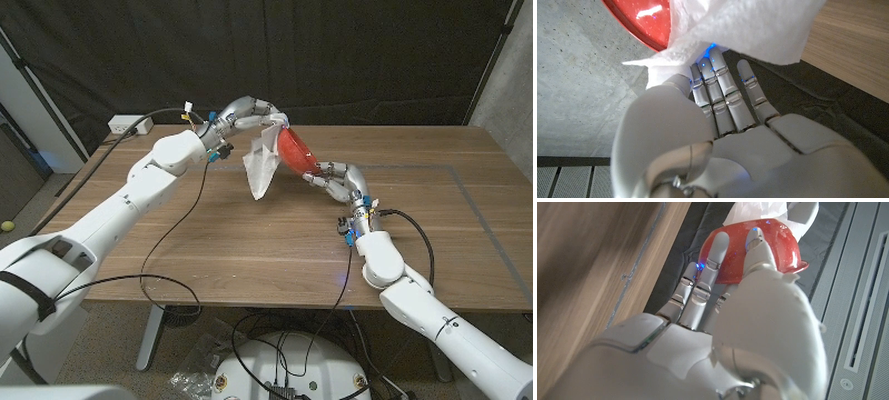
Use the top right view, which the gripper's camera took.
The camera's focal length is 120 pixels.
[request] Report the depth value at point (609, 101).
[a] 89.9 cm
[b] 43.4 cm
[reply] a
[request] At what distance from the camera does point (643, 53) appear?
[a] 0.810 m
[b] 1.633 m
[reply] a
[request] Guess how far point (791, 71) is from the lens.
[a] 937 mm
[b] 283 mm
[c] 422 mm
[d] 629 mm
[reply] c
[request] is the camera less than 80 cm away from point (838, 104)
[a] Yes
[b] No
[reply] a
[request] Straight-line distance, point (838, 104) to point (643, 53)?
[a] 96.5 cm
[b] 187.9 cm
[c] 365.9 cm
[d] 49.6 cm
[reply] a
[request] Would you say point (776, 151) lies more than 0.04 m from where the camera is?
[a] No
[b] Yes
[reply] b
